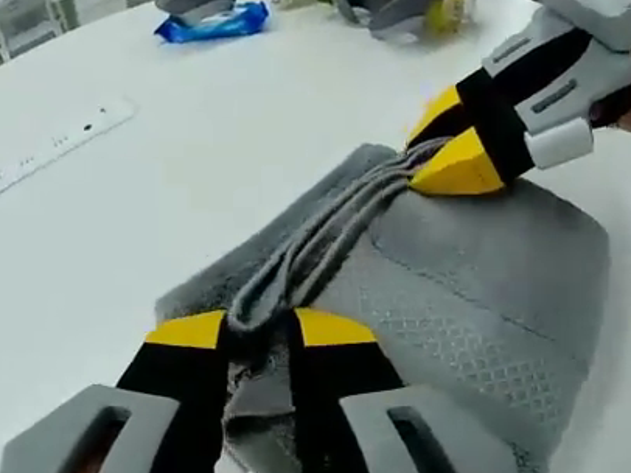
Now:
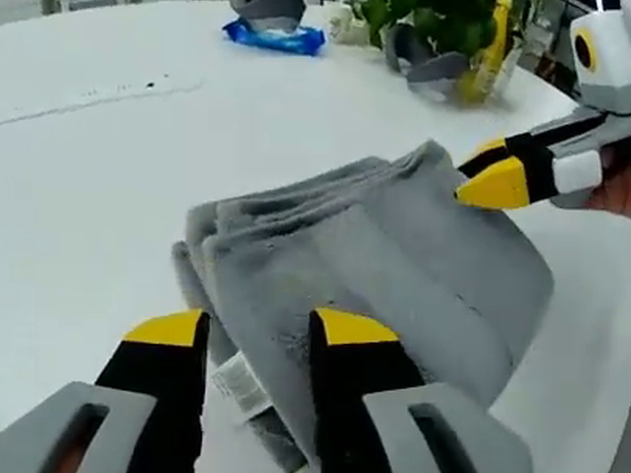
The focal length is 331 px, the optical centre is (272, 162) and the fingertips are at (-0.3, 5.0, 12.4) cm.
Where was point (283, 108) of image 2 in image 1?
[239, 107]
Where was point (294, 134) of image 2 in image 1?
[258, 138]
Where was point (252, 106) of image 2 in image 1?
[203, 116]
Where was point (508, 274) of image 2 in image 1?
[547, 260]
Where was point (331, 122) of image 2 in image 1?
[298, 107]
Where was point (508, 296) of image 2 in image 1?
[553, 286]
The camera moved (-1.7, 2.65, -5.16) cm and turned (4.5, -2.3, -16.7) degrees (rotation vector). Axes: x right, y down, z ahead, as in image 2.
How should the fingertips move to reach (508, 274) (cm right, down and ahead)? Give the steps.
In image 1: (547, 260)
Lens distortion: too large to triangulate
Estimated depth ≈ 14.7 cm
Right of the camera ≈ 13.7 cm
Down from the camera ≈ 6.5 cm
Offset = (right, down, depth) - fingertips = (13.7, 6.5, 14.7) - (-0.3, 5.0, 12.4) = (14.0, 1.5, 2.3) cm
If I closed now, would that point be between the fingertips? no
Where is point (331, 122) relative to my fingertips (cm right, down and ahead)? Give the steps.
In image 1: (298, 107)
Lens distortion: small
Without the rotation = (298, 107) rotated by (-4.5, 2.3, 16.7) degrees = (322, 144)
Parallax in y = 144 - 122 = 22 px
Pixels from centre = 144 - 162 = -18 px
Depth = (focal length × move down - pixels from centre × move ahead) / parallax = (331 × 2.65 - (-18) × (-5.16)) / 22 = (877.15 - 92.88) / 22 = 784.27 / 22 = 35.6 cm
Right of the camera = (x - centre x) × depth / focal length = (331 - 272) × 35.6 / 331 = 6.3 cm
Down from the camera = (y - centre y) × depth / focal length = (122 - 162) × 35.6 / 331 = -4.3 cm
Offset = (right, down, depth) - fingertips = (6.3, -4.3, 35.6) - (-0.3, 5.0, 12.4) = (6.6, -9.3, 23.2) cm
If I closed now, would that point be between the fingertips? no
